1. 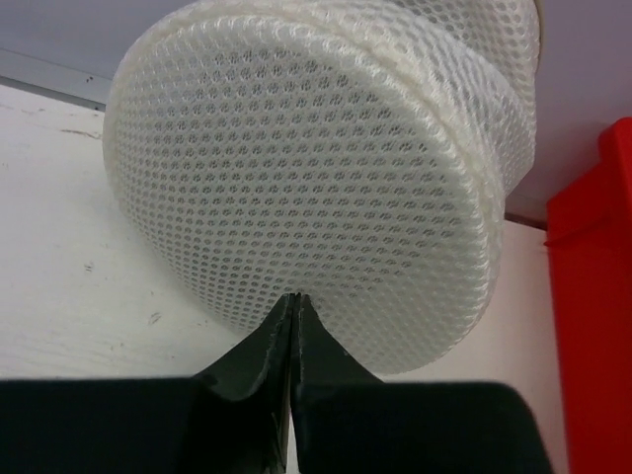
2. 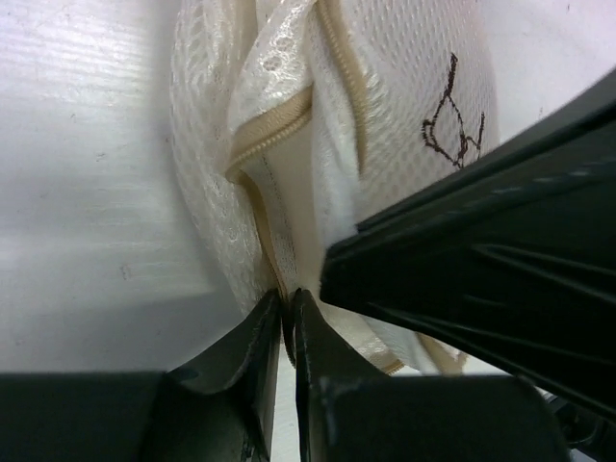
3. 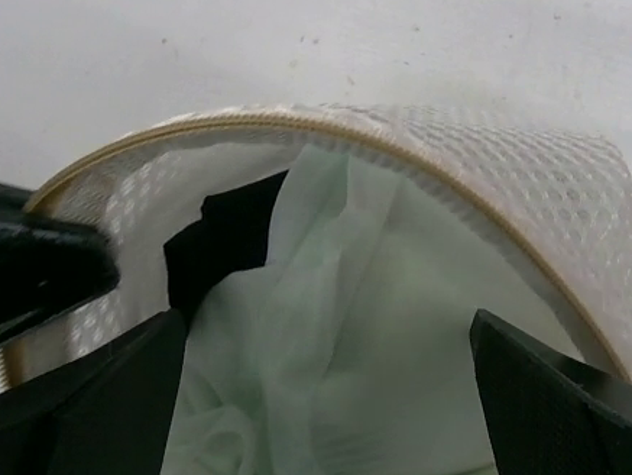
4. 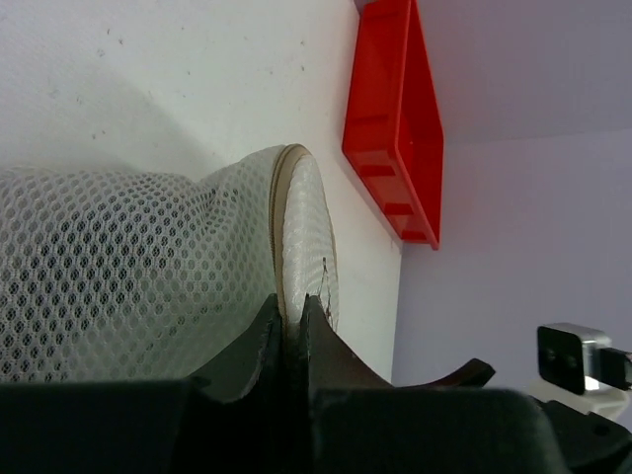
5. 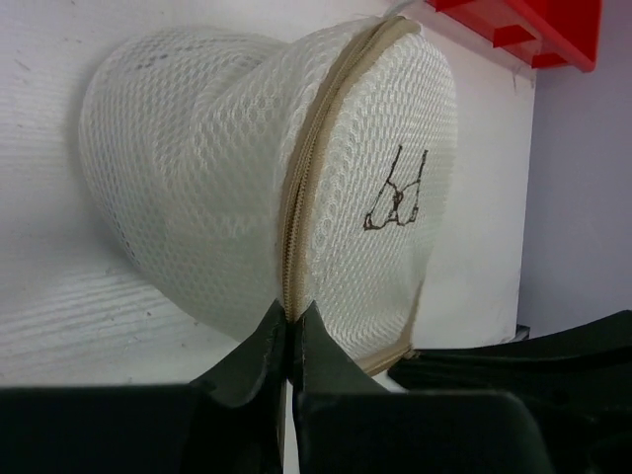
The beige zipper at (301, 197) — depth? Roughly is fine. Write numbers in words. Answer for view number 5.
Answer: thirteen centimetres
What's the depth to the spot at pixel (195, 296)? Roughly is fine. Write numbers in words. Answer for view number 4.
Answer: sixteen centimetres
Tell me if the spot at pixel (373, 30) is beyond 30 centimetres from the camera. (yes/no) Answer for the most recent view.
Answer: no
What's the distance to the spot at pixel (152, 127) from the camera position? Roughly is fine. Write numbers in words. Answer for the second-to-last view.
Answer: twenty-three centimetres
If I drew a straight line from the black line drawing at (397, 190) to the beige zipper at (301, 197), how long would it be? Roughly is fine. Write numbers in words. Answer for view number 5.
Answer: six centimetres
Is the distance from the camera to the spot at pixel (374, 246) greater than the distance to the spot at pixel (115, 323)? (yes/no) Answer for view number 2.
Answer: no
